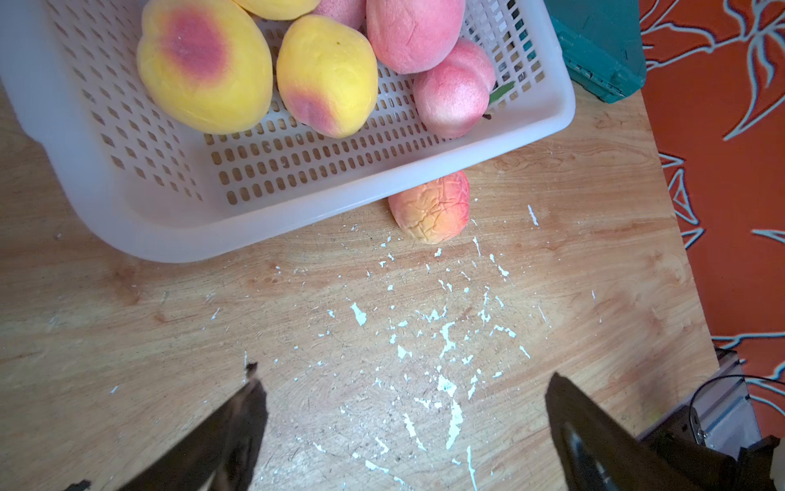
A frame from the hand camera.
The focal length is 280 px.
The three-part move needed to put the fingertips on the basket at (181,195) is 13.1 cm to the left, 3.4 cm up and 9.7 cm forward.
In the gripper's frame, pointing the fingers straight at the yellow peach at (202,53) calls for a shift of 11.2 cm to the left and 10.5 cm up.
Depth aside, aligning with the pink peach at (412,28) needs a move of 1.2 cm to the right and 12.5 cm up.
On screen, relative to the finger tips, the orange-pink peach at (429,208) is higher.
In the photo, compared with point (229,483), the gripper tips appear higher.
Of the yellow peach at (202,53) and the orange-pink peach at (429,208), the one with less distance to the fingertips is the orange-pink peach.
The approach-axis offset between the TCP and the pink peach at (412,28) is 17.7 cm.
